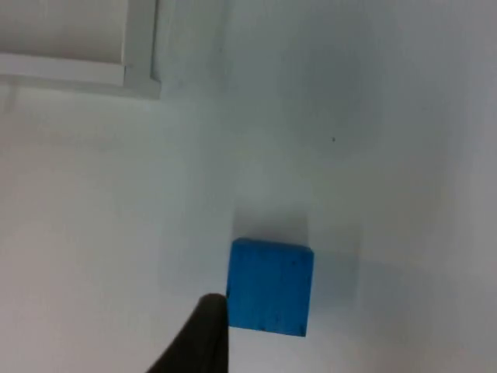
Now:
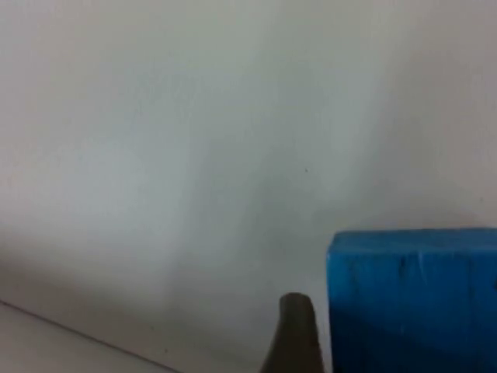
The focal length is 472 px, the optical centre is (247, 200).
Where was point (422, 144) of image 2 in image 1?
out of view
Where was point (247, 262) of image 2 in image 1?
out of view
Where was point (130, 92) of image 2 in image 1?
out of view
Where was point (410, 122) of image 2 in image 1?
out of view
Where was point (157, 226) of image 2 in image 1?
out of view
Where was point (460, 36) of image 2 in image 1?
out of view
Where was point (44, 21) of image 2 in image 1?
out of view
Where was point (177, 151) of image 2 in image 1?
out of view
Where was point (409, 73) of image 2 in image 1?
out of view
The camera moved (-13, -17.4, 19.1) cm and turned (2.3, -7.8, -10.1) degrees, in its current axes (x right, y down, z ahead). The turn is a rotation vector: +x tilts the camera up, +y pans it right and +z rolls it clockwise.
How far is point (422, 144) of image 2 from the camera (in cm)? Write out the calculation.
In image 1: out of view, so can't triangulate
Estimated depth ~ 17.3 cm
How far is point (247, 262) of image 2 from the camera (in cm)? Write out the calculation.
In image 1: out of view, so can't triangulate
Estimated depth ~ 18.1 cm
